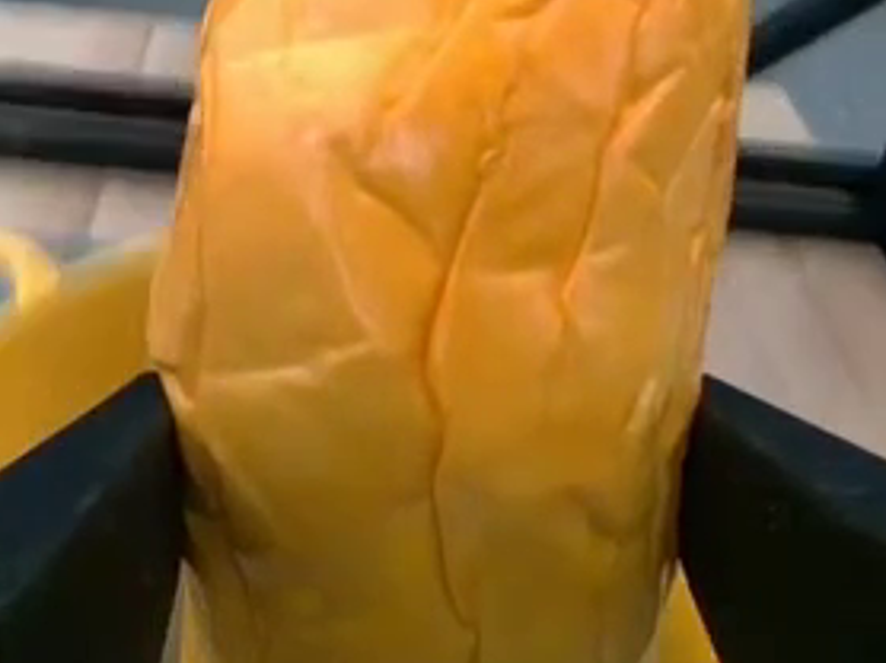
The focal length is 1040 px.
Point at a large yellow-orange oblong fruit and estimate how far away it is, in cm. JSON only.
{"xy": [460, 272], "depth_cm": 8.3}
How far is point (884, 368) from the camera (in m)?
0.550
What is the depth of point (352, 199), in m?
0.083
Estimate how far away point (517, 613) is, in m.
0.089
